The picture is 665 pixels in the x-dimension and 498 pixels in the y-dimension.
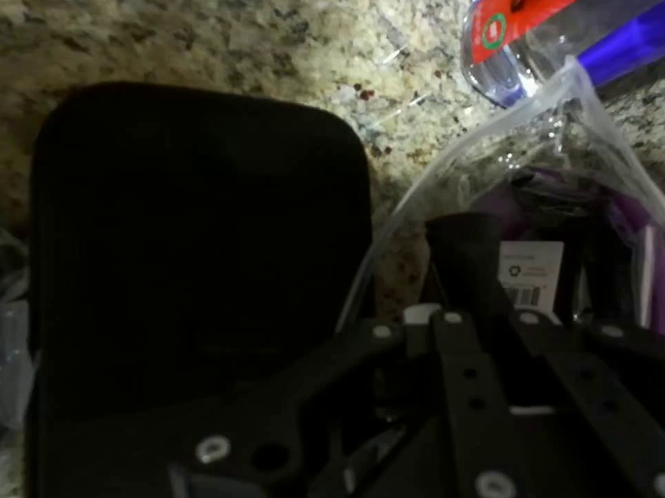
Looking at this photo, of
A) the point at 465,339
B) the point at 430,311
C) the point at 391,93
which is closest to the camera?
the point at 465,339

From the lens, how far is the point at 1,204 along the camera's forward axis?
6.80 inches

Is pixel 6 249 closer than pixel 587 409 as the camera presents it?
No

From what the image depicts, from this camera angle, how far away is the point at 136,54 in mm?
194

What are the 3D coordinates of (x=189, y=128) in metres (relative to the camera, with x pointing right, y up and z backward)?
(-0.041, 0.035, -0.150)

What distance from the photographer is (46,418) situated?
0.421 ft

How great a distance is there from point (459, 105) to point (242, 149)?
0.144m

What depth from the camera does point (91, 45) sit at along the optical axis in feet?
0.618

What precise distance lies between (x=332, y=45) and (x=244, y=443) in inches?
7.43

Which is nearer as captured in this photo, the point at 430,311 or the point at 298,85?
the point at 430,311

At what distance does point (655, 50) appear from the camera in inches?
7.83

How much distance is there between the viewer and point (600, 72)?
217 millimetres

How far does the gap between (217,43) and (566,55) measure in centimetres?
14.7

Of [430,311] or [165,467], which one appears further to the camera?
[430,311]

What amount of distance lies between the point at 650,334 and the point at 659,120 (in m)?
0.190

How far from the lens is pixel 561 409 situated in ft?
0.315

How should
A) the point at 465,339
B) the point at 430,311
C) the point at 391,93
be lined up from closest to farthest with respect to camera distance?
the point at 465,339
the point at 430,311
the point at 391,93

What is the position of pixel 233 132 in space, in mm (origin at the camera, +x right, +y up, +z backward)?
(-29, 35, -154)

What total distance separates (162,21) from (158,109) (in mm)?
71

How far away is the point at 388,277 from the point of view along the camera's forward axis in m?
0.223

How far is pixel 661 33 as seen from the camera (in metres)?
0.188

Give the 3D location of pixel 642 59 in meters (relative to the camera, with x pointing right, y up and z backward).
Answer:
(0.131, 0.081, -0.205)
